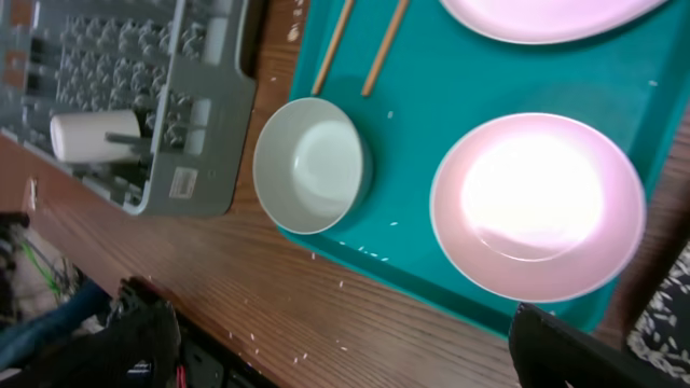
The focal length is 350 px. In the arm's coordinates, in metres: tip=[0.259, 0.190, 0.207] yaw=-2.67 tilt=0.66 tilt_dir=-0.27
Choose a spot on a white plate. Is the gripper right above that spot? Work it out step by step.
White plate: at (528, 22)
Going straight down, the gripper lands at: (467, 240)
Offset right in the picture ≈ 0.039 m
Offset up in the picture ≈ 0.160 m
Picture right, in the arm's axes = (cos(yaw), sin(yaw)) = (cos(-2.67), sin(-2.67)) = (-0.891, -0.454)
Picture up, in the arm's axes = (-sin(yaw), cos(yaw)) = (0.454, -0.891)
Move = offset right × picture right + offset up × picture up = 0.039 × (-0.891, -0.454) + 0.160 × (0.454, -0.891) = (0.038, -0.160) m
New position = tip + move = (0.259, 0.190) + (0.038, -0.160) = (0.297, 0.030) m
Distance to move = √(0.038² + (-0.160)²) = 0.164 m
Lined up (within 0.02 m)? 0.164 ≥ 0.02, so no
